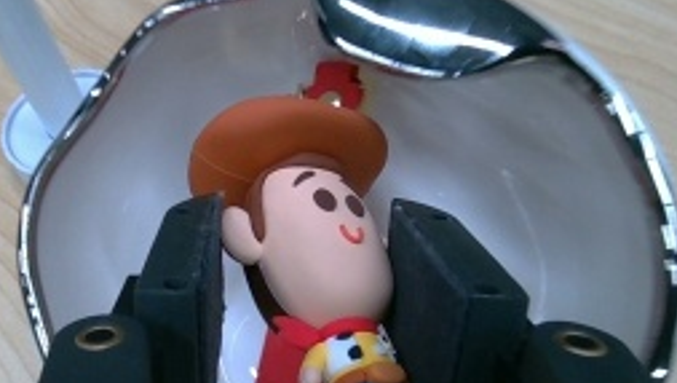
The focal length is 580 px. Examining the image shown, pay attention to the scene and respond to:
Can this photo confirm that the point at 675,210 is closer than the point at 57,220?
Yes

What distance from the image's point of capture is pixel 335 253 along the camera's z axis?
89 mm

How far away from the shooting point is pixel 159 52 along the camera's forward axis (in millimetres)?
138

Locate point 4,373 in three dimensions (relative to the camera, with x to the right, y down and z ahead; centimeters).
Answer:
(-11.8, 6.4, 18.8)

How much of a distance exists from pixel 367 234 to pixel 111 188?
85mm

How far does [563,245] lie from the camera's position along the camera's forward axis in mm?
135

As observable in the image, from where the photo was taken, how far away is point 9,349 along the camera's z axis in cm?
19.3

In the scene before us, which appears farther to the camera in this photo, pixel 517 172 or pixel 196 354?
pixel 517 172

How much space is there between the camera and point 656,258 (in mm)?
102

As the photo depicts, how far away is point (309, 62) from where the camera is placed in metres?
0.155

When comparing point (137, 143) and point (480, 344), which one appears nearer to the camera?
point (480, 344)

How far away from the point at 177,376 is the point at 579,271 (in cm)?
9.0

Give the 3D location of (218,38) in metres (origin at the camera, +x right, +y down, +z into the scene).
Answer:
(-0.030, -0.037, 0.143)

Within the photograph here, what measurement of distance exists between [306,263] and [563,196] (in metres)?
0.070

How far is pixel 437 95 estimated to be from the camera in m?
0.157

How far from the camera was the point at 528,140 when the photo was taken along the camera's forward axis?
0.450 ft

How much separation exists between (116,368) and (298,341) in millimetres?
33

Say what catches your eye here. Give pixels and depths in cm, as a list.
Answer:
- chrome-rimmed bowl [632,175]: 10.8 cm
- cowboy figurine [314,269]: 8.8 cm
